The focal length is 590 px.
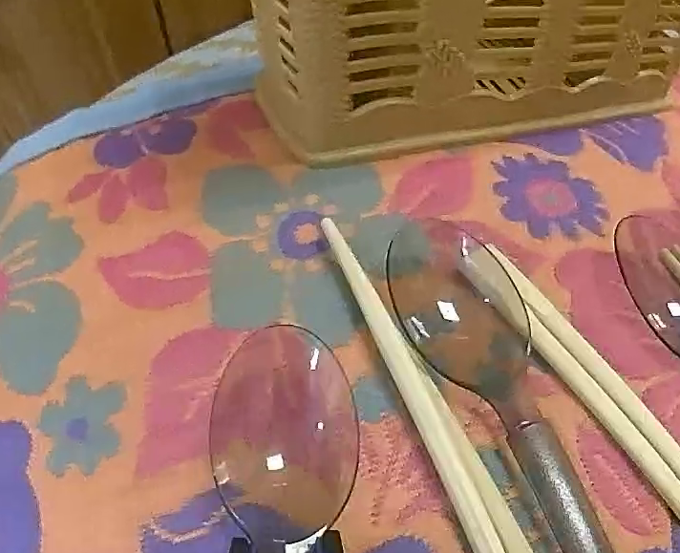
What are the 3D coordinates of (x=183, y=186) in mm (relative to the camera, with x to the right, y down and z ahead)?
(-53, -33, 199)

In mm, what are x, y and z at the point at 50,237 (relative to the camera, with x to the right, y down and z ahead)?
(-98, -17, 185)

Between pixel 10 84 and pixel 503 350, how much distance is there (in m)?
0.328

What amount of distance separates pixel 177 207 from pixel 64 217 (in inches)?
1.65

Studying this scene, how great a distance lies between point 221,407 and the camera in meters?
0.143

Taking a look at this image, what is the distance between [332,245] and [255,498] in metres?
0.078

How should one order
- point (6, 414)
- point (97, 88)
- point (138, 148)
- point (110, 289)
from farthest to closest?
point (97, 88) → point (138, 148) → point (110, 289) → point (6, 414)

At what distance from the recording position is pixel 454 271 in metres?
0.171

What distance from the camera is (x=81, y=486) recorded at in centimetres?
13.0

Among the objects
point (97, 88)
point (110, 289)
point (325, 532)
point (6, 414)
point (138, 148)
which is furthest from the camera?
point (97, 88)

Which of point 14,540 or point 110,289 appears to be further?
point 110,289

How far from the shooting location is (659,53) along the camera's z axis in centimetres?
21.7

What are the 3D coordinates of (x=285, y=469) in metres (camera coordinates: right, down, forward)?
(-0.012, 0.044, 0.129)

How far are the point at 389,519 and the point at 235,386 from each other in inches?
2.01

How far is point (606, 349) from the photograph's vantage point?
15.6cm

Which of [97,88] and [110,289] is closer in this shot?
[110,289]

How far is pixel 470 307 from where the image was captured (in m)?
0.159

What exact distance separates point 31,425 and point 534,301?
0.475 ft

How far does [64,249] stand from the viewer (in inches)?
7.14

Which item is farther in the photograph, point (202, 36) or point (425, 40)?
point (202, 36)

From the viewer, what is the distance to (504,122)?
0.703 feet

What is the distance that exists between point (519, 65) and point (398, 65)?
0.151 feet

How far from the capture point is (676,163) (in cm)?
21.4
